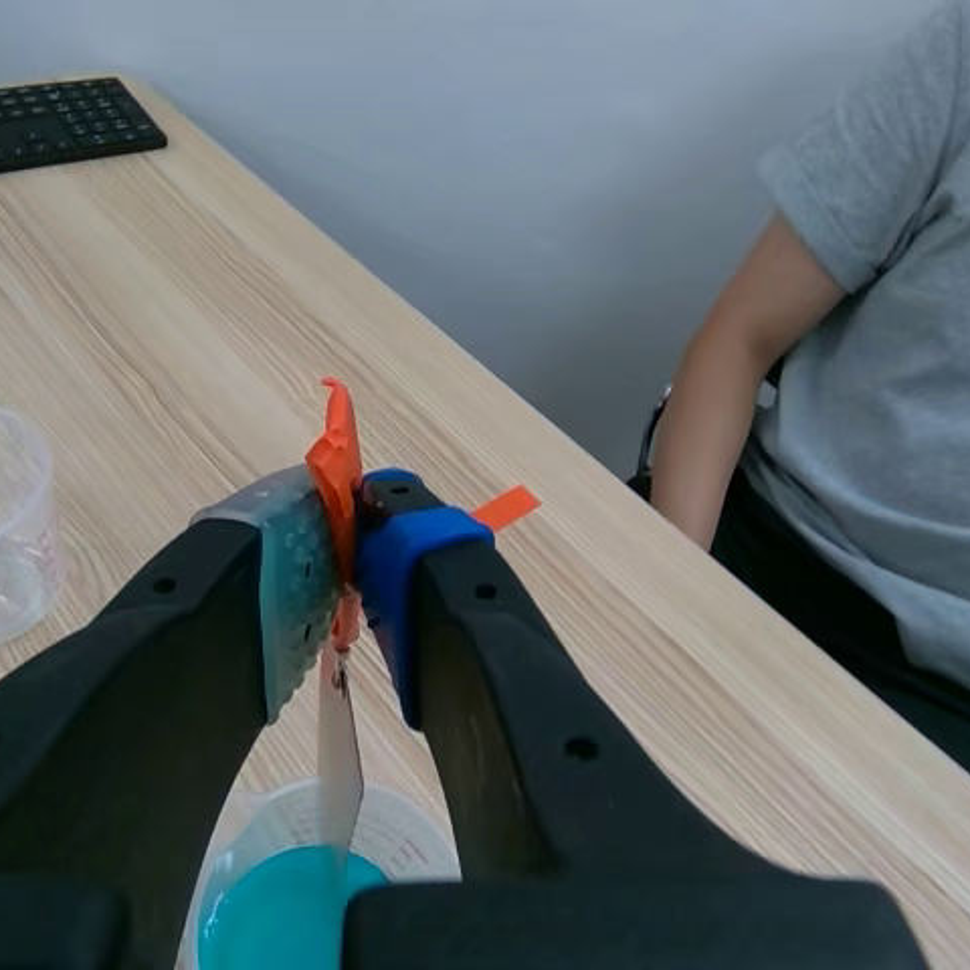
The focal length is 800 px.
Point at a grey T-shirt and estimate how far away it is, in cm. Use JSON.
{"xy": [904, 449], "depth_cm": 64.1}
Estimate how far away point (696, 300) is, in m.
0.973
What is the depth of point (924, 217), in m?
0.608
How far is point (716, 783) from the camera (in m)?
0.398
